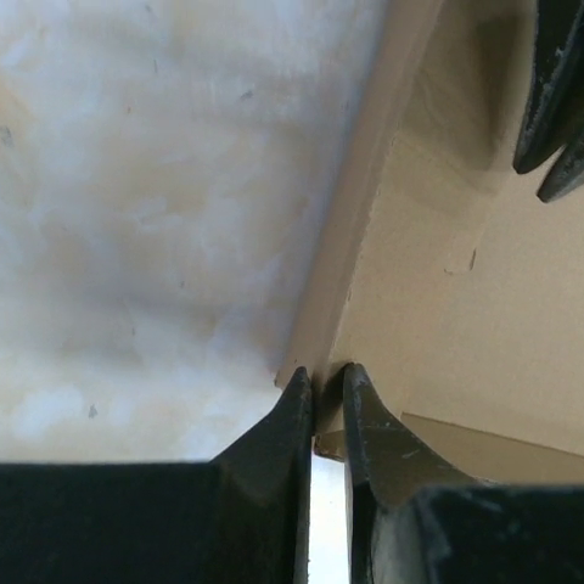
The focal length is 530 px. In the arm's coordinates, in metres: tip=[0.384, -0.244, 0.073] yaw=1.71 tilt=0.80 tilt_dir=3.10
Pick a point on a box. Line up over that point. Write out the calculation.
Box: at (566, 329)
Where the gripper would land: (309, 331)
Error right in the picture ≈ 0.121 m
Error up in the picture ≈ -0.005 m
Picture right, in the arm's axes = (cos(yaw), sin(yaw)) = (cos(1.71), sin(1.71)) = (-0.139, 0.990)
Picture up, in the arm's axes = (-sin(yaw), cos(yaw)) = (-0.990, -0.139)
Move = error right * picture right + error up * picture up = 0.121 * (-0.139, 0.990) + (-0.005) * (-0.990, -0.139) = (-0.012, 0.120) m
Goal = tip + move = (0.384, -0.244) + (-0.012, 0.120) = (0.372, -0.124) m
Length of the move = sqrt((-0.012)^2 + 0.120^2) = 0.121 m
Lined up before moving (within 0.02 m)? 0.121 >= 0.02, so no
